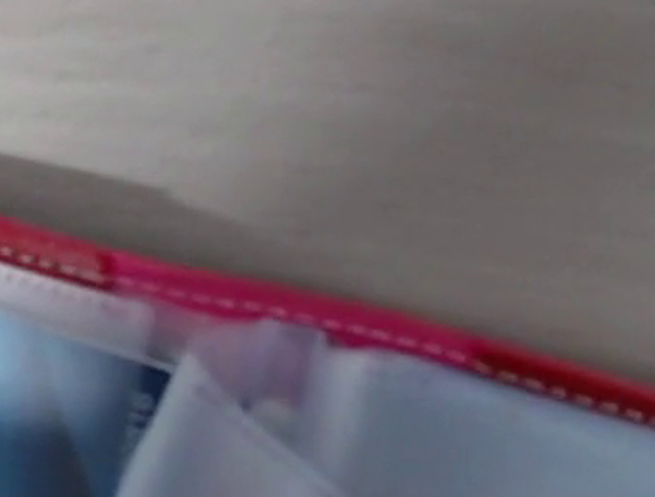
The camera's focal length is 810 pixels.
[request] Report the depth value at point 417,317. Reply in plain English.
[reply] 3.5in.
[request] Point 515,375 is how far from the card holder @ 24,246? Reply in plain English.
[reply] It's about 2.3in.
[request] Say the depth of point 515,375. Reply in plain English.
[reply] Around 3.3in.
[request] Along the viewing direction, how far away is point 150,204? Reply in plain English.
[reply] 3.7in or so.
[request] The card holder @ 24,246 — depth? Reply in plain English.
[reply] The camera is 3.7in from the card holder @ 24,246.
[request] Could you estimate how far point 54,352 is from the camera? Reply in plain English.
[reply] 3.6in, roughly.
